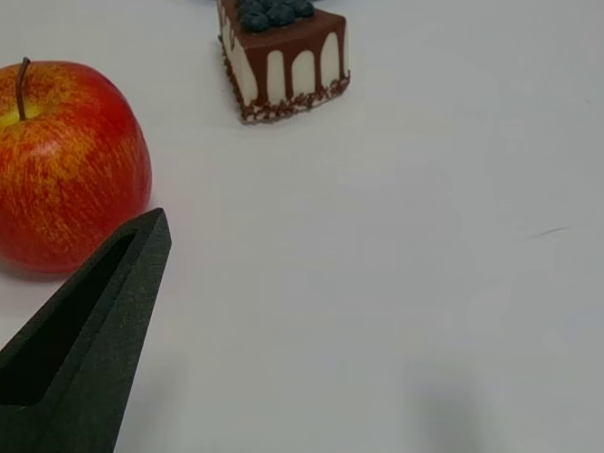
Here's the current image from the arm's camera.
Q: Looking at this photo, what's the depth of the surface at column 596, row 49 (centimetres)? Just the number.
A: 40.5
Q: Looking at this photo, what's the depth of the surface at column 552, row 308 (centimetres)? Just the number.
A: 23.1
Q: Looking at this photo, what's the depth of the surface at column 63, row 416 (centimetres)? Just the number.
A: 7.4
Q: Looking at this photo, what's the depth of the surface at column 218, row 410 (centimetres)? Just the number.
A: 20.1
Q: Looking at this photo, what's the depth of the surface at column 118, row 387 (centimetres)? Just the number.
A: 9.5
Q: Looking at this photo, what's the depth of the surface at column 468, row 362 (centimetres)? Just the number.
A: 21.2
